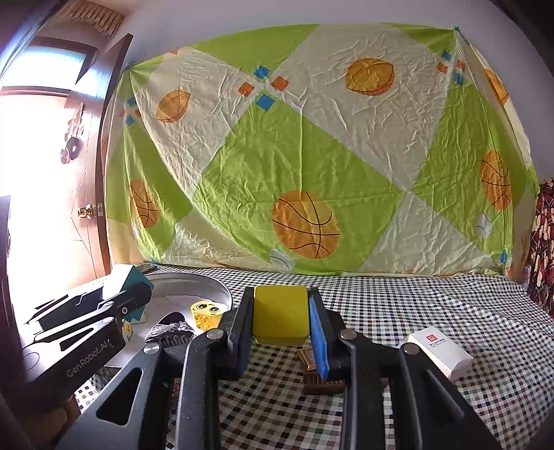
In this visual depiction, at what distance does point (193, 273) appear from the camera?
1.196 feet

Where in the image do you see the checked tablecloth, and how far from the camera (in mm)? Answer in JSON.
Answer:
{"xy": [433, 305], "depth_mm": 317}

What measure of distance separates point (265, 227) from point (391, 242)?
0.991 ft

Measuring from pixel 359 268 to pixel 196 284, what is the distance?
366 millimetres

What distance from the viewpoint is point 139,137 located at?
0.56m

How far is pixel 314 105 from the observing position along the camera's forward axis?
1.393ft

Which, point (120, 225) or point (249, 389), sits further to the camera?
point (120, 225)

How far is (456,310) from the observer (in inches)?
10.98

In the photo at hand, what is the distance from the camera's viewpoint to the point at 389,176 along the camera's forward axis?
0.42 m

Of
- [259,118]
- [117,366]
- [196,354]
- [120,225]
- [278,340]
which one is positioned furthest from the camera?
[120,225]

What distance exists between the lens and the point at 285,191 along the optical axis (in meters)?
0.48

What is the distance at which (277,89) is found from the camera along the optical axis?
43.4cm

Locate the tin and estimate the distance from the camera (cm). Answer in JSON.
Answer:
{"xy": [208, 287], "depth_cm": 35.3}

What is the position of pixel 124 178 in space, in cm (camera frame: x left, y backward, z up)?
(55.7, -59.4, 21.7)

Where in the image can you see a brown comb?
(320, 382)

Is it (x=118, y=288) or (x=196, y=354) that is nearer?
(x=196, y=354)

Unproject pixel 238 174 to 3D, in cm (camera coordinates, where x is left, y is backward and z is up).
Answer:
(10.1, -49.7, 15.6)

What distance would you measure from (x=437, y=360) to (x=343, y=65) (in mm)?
603

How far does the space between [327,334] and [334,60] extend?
59.0cm

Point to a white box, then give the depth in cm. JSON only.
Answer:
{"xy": [440, 350], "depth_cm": 14.6}

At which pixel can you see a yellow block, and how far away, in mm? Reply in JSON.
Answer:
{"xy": [280, 313], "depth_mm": 102}

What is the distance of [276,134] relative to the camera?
0.46 metres
